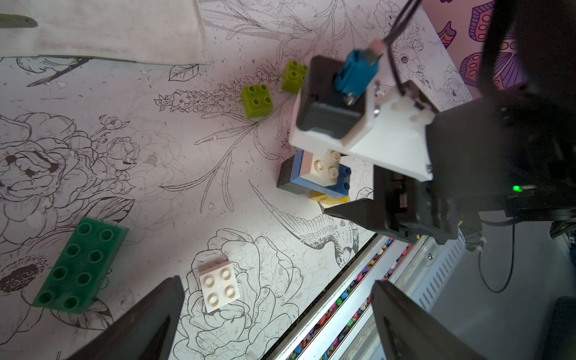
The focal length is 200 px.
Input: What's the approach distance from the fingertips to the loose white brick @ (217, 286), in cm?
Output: 6.4
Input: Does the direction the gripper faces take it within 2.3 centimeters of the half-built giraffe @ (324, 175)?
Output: Nope
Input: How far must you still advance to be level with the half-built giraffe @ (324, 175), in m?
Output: 0.109
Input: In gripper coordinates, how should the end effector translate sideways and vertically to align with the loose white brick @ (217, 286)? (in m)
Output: left 0.057 / down 0.085
